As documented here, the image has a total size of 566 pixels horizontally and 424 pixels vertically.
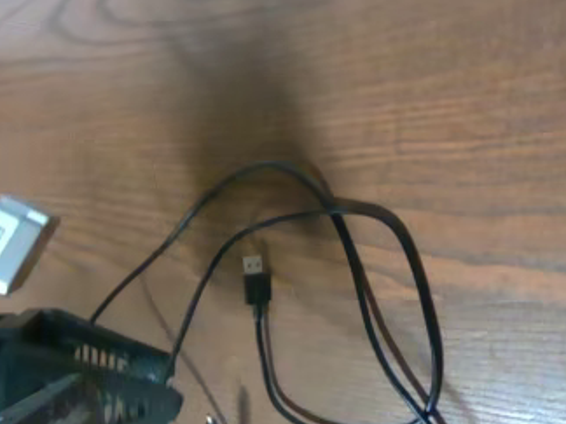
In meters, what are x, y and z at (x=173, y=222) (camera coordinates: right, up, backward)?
(-0.084, -0.009, -0.470)

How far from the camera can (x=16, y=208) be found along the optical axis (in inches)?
11.13

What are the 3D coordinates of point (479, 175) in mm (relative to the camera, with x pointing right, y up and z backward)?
(106, 20, -296)

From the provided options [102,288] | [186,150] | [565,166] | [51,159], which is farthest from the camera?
[51,159]

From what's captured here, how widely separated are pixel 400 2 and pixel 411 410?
0.241 meters

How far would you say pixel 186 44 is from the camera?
475 millimetres

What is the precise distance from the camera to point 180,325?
1.492ft

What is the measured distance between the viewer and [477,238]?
29.4 cm

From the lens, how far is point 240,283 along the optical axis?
41.5 centimetres

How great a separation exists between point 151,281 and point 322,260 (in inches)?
7.06

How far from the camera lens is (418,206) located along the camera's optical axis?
0.320 metres

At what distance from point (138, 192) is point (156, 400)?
25.7cm

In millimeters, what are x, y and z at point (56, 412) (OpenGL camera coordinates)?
(-33, -30, -89)

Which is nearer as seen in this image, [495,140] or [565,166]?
[565,166]

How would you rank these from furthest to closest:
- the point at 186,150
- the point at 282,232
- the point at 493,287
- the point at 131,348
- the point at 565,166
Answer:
the point at 186,150
the point at 282,232
the point at 131,348
the point at 493,287
the point at 565,166

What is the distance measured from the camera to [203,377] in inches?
17.07

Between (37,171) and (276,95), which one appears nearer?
(276,95)

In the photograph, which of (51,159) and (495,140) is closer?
(495,140)

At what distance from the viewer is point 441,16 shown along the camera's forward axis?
0.318 m

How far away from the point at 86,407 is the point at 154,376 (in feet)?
0.841

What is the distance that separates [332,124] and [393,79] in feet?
0.167

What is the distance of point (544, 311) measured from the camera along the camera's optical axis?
0.877ft

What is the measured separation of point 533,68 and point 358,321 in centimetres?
17.6
